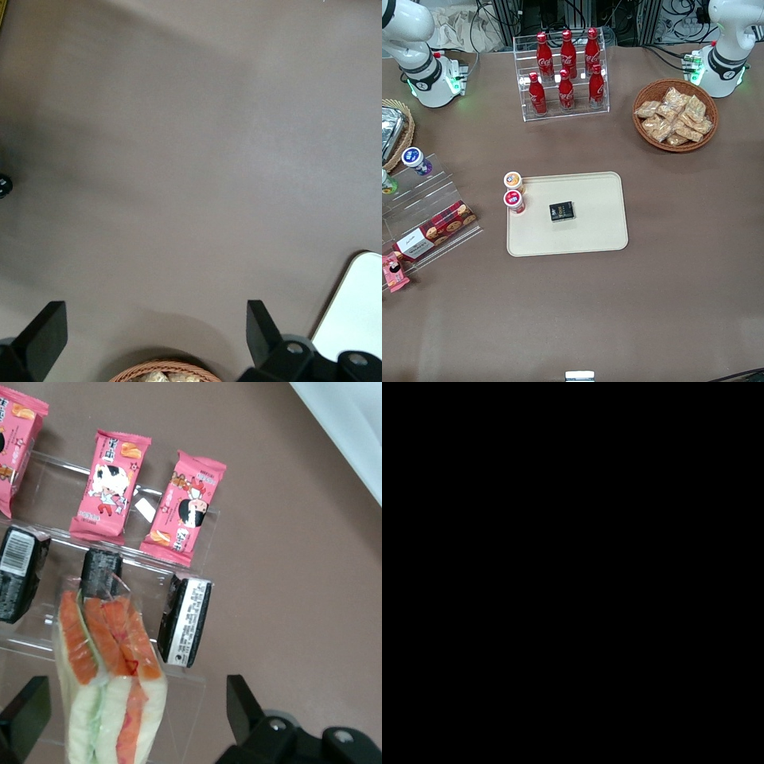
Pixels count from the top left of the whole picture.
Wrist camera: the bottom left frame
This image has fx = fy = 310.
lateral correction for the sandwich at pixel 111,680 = left
